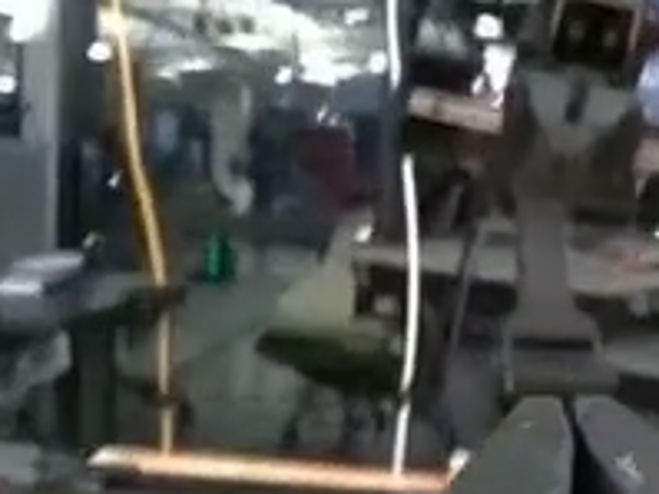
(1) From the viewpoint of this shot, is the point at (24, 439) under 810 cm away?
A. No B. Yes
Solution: B
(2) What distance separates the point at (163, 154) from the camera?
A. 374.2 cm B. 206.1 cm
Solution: A
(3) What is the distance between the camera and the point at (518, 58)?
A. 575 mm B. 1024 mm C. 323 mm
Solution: A
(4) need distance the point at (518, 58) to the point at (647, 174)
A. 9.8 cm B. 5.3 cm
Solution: A
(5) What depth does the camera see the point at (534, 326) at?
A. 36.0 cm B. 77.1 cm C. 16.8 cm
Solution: B
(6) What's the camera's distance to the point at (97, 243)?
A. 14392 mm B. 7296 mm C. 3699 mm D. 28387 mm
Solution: C
